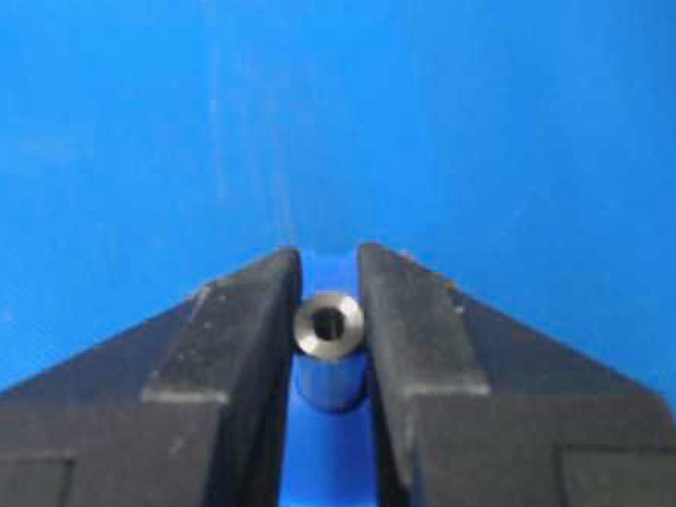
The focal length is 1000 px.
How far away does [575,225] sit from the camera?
0.24 meters

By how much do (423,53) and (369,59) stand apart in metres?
0.01

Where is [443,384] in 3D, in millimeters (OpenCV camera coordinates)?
(11, 13, 101)

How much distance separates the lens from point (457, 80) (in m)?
0.26

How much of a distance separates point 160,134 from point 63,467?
170 mm

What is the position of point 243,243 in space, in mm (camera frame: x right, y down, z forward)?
(-22, -2, 235)

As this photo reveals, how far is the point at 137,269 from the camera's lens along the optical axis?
0.755 ft

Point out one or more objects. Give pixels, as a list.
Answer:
- shaft [329, 324]

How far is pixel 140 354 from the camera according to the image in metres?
0.11

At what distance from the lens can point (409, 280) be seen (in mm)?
133

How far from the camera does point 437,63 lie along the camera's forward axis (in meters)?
0.26

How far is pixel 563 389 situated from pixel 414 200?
14.7cm

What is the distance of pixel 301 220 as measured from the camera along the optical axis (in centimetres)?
23.9

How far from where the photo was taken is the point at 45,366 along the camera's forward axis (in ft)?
0.72

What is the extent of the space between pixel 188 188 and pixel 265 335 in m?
0.13
